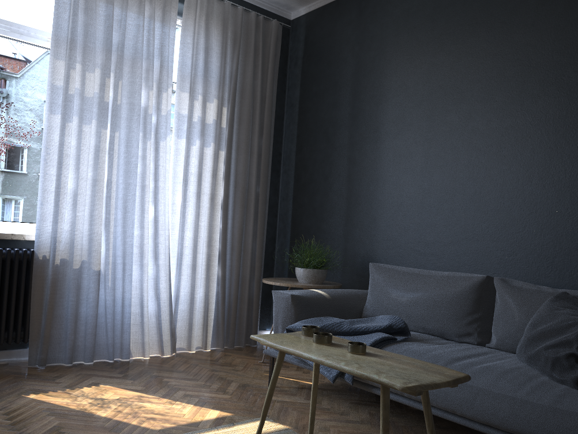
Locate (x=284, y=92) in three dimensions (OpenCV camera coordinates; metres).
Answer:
(-0.04, -1.15, 4.74)

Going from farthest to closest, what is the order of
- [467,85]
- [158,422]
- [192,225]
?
[192,225], [467,85], [158,422]

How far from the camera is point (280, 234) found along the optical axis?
15.3ft

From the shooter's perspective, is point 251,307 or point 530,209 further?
point 251,307

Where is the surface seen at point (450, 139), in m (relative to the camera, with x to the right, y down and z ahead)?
(1.06, -0.51, 3.35)

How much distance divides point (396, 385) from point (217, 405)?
1.60 m

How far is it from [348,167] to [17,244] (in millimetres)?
2426

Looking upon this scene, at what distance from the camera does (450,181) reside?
3.33 meters

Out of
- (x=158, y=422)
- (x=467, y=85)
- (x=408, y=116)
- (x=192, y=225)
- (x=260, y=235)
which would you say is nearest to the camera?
(x=158, y=422)

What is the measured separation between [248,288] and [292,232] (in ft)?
2.14

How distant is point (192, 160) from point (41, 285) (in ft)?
4.50

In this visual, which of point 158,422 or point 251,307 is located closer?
point 158,422

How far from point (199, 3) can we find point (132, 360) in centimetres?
269

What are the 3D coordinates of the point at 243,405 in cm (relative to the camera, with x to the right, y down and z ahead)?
(-25, 102, 276)

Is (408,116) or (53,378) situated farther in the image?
(408,116)

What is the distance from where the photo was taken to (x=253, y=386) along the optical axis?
313 cm

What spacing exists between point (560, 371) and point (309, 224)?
2572 millimetres

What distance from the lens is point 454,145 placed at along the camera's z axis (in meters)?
3.32

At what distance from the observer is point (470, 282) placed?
9.16 ft

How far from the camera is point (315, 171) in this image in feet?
14.3

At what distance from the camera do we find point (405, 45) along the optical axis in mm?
3705

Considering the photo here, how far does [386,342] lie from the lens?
8.60ft

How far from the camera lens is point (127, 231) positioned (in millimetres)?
3571
